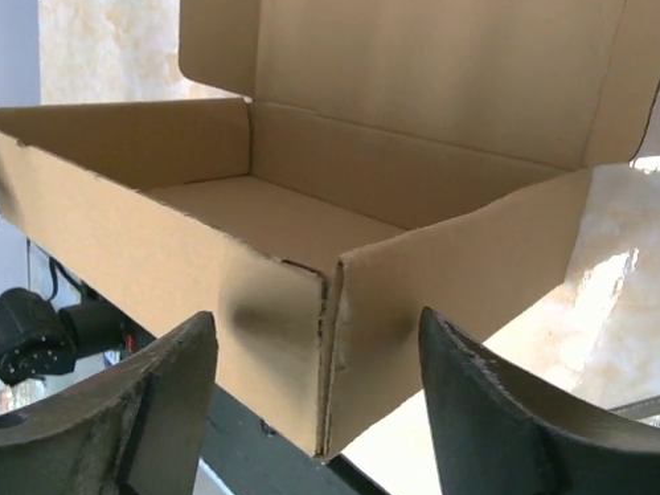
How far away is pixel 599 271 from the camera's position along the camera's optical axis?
0.255 metres

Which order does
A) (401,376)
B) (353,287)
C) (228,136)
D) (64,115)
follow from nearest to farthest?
(353,287) < (401,376) < (64,115) < (228,136)

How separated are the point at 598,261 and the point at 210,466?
1.440ft

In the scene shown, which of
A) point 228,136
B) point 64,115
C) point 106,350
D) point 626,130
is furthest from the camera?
point 106,350

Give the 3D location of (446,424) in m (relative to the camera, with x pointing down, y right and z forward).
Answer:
(0.040, 0.026, 0.117)

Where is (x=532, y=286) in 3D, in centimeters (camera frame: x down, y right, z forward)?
(1.7, 8.9, 22.8)

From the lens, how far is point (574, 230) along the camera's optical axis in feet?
0.829

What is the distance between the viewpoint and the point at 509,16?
263mm

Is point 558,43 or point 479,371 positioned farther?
point 558,43

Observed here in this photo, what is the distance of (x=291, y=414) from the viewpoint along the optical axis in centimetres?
14.7

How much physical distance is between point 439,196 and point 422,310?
16.4cm

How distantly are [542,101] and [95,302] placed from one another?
20.57 inches

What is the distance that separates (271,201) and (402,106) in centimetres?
11.0

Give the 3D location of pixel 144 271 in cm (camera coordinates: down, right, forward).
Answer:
(0.9, -6.6, 18.4)

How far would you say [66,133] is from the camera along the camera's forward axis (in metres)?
0.313

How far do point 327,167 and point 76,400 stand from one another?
29.3 cm

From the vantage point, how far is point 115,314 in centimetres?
59.2

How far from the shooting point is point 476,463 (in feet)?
0.312

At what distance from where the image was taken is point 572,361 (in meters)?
0.271

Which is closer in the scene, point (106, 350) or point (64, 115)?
point (64, 115)

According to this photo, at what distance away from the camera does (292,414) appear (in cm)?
14.7

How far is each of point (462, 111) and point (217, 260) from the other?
0.637 feet
